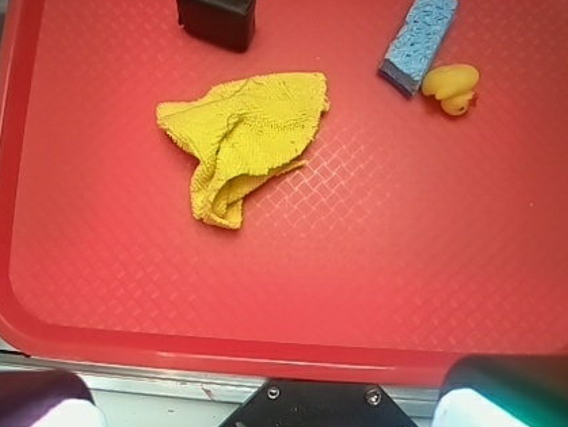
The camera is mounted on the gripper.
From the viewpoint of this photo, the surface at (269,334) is 27.3 centimetres away.
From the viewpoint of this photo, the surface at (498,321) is 27.7 centimetres away.
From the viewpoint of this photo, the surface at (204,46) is 30.3 centimetres away.
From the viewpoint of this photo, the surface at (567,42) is 30.8 centimetres away.
